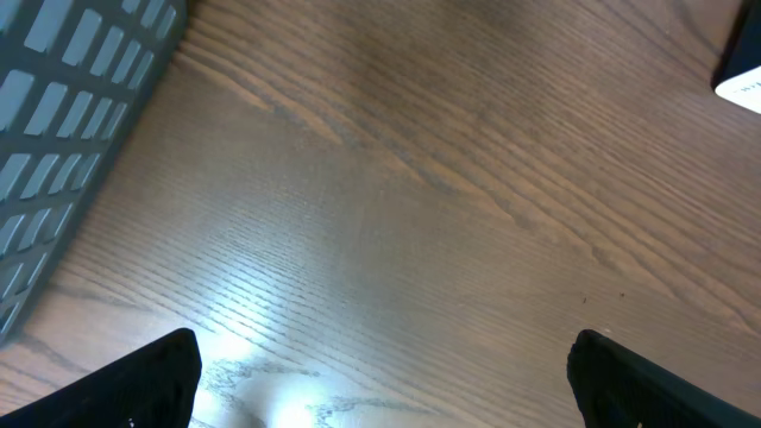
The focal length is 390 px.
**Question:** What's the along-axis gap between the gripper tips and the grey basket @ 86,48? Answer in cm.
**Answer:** 12.6

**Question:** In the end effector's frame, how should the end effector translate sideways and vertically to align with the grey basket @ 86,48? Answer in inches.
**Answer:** left: 5.5, then up: 2.5

